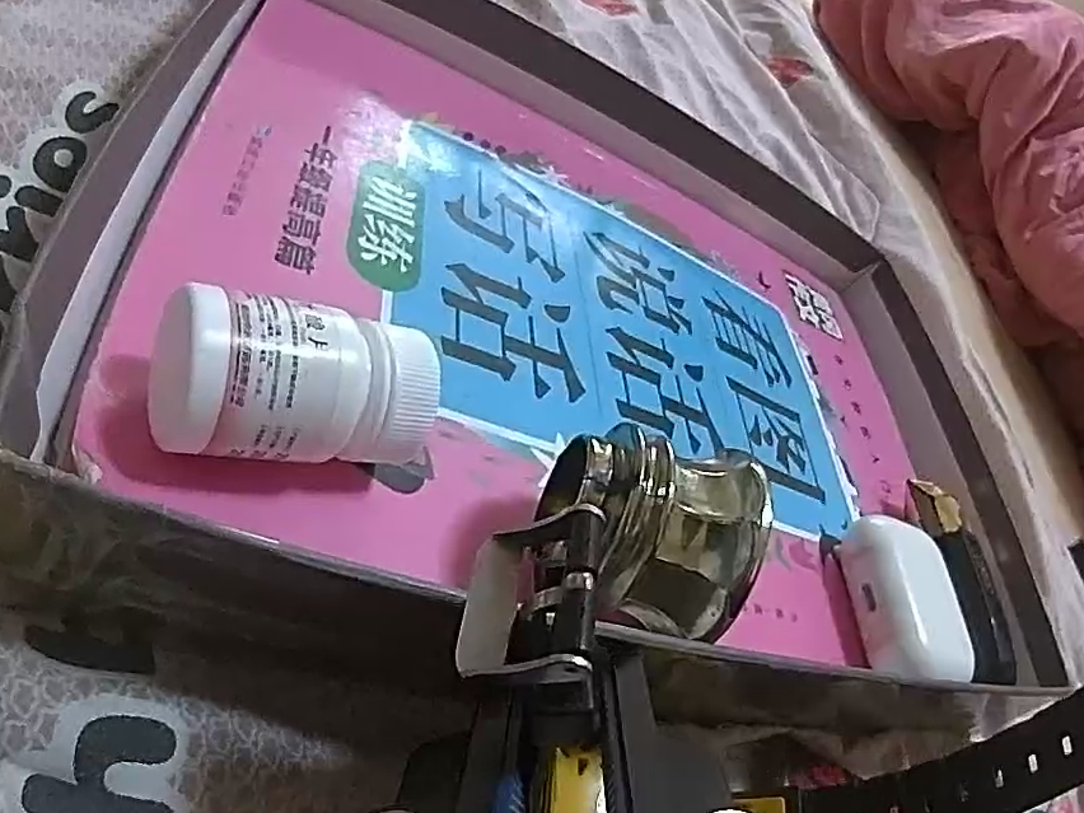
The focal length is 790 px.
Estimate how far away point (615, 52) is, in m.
0.381
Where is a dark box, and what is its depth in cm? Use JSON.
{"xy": [968, 556], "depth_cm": 24.5}
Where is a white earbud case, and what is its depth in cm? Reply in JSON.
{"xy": [905, 601], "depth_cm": 20.7}
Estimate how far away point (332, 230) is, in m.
0.175
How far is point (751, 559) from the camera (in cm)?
13.9
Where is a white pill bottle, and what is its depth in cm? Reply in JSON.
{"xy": [288, 374], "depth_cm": 11.4}
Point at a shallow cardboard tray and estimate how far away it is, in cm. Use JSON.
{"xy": [167, 104], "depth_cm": 14.0}
